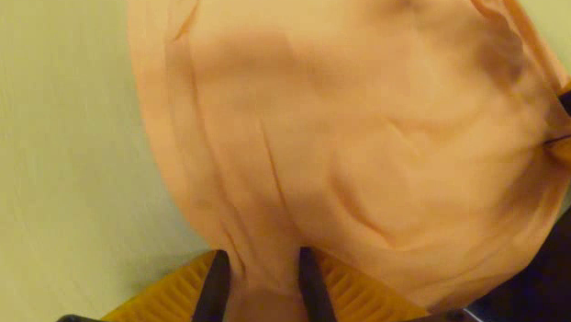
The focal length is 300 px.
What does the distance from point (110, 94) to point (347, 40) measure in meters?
0.14

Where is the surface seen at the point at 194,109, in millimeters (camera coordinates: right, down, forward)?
(-48, -30, 147)

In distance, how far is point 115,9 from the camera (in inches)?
5.85

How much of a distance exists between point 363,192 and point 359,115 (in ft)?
0.15

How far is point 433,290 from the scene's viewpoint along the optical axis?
0.15 meters

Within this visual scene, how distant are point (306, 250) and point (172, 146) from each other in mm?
93

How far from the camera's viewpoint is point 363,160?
0.489 feet

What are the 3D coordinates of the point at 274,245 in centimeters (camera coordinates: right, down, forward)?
(-0.5, 5.0, 14.8)

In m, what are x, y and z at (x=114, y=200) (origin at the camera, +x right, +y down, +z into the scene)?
(-0.093, 0.027, 0.141)

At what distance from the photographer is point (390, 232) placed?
5.86 inches

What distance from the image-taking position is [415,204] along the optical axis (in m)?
0.15

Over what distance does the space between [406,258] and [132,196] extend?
0.15 m

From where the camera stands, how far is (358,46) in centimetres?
15.4

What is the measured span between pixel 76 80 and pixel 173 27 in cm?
7.3

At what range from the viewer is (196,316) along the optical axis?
0.09 metres

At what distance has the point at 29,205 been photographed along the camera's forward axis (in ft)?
0.44

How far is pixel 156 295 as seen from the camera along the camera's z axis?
0.325 feet

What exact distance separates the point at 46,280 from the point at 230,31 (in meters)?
0.22
